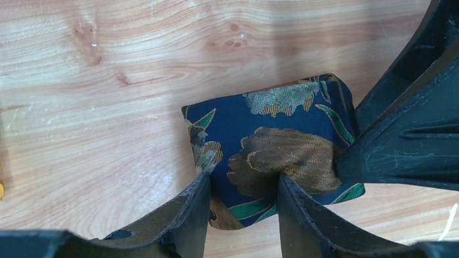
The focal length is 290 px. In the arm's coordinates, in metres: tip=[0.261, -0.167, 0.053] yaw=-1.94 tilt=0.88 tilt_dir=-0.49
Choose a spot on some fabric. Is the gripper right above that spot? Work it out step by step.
Fabric: pixel (265, 132)
Where the gripper would land: (244, 180)
Error right in the picture: about 0.009 m
Error up in the picture: about 0.024 m
Picture right, in the arm's axes = (cos(yaw), sin(yaw)) = (cos(-1.94), sin(-1.94)) = (-0.361, -0.933)
Picture up, in the arm's axes = (-sin(yaw), cos(yaw)) = (0.933, -0.361)
Move = error right * picture right + error up * picture up = 0.009 * (-0.361, -0.933) + 0.024 * (0.933, -0.361) = (0.019, -0.017) m
New position = tip + move = (0.261, -0.167) + (0.019, -0.017) = (0.280, -0.184) m
Distance to move = sqrt(0.019^2 + (-0.017)^2) = 0.025 m
Lined up (within 0.02 m)? 0.025 >= 0.02, so no
